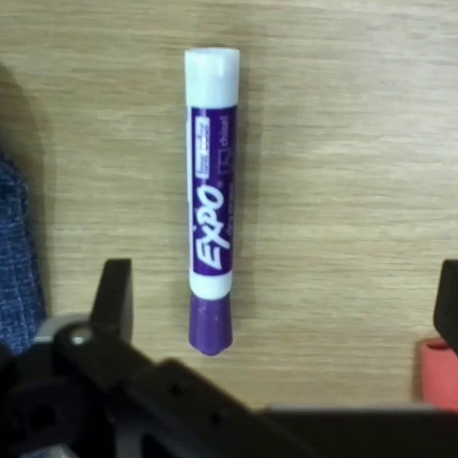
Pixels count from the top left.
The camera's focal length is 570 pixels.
Question: Find the true width of the white-and-purple cylindrical plastic marker at x=211, y=62. Give it in millimetres.
Answer: 16

Question: Which object lies further away from the lens, the white-and-purple cylindrical plastic marker at x=211, y=62 or the coral-red cloth at x=454, y=392?
Answer: coral-red cloth

